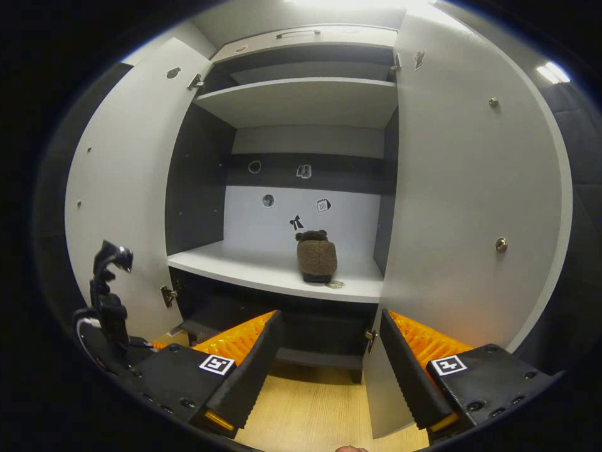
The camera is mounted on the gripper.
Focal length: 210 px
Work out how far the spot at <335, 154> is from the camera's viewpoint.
553 mm
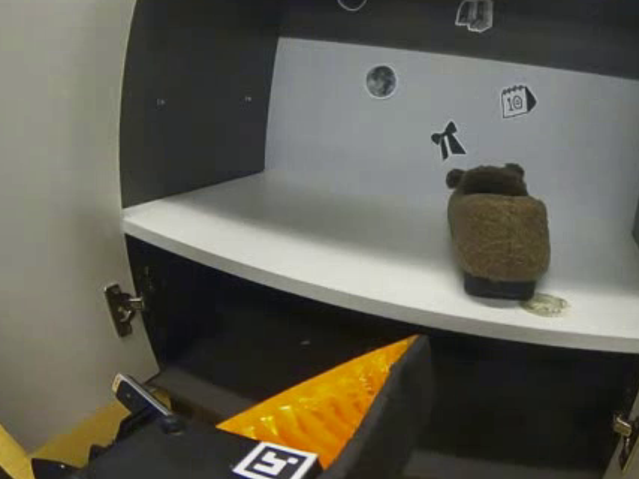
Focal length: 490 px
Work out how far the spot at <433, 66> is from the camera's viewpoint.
522 mm
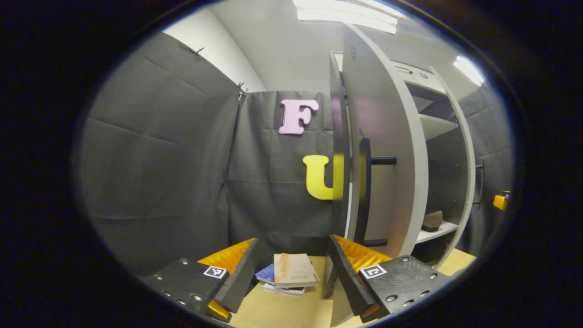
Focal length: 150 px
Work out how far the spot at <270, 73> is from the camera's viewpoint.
2164 mm
